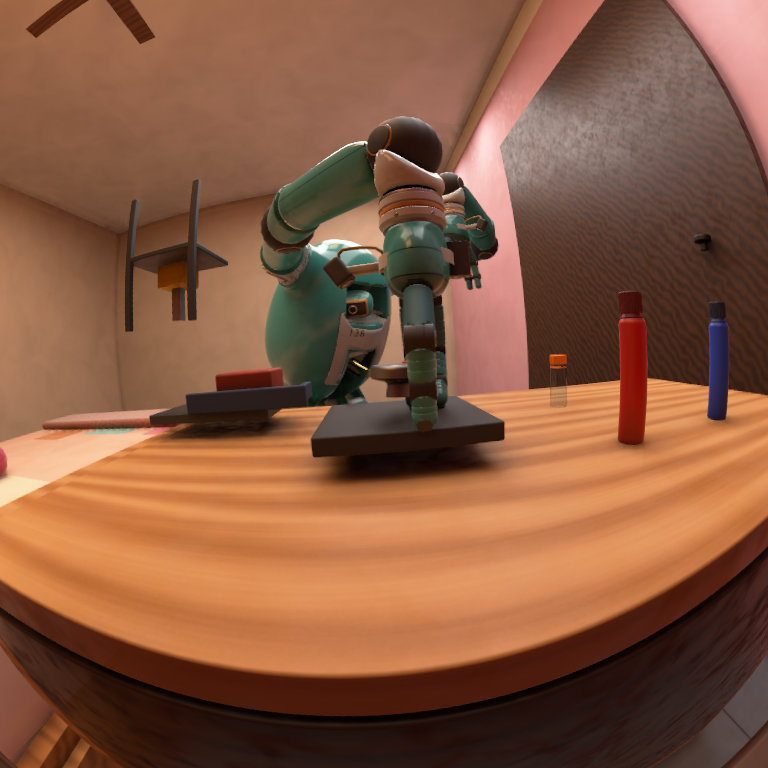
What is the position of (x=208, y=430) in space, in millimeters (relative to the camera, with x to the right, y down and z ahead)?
(-248, 66, 427)

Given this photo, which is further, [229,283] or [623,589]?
[229,283]

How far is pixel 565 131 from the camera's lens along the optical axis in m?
1.04

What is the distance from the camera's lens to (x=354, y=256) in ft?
2.96

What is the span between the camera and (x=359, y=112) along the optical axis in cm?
212.1

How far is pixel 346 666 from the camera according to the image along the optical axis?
0.248 feet

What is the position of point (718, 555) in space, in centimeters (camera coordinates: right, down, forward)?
(14.5, 7.4, 7.9)

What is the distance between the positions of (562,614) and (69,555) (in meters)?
0.23

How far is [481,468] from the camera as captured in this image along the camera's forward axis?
237 mm

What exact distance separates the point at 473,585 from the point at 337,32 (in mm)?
2488

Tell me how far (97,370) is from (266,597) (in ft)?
15.19

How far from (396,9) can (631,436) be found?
2.33 metres

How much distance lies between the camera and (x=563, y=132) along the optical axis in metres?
1.06

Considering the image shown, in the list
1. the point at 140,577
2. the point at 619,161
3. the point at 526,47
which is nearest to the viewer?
the point at 140,577

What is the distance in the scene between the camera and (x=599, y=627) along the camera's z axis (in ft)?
0.25

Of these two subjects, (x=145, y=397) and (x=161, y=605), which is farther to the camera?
(x=145, y=397)

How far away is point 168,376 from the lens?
11.768 ft

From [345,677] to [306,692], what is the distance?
17 mm

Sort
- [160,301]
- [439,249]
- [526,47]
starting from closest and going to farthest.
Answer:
[439,249]
[526,47]
[160,301]

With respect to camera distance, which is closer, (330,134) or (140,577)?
(140,577)

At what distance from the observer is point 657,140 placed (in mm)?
596

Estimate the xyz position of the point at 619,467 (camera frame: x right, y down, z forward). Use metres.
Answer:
(0.170, 0.060, 0.195)

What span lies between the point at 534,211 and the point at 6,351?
437.3cm
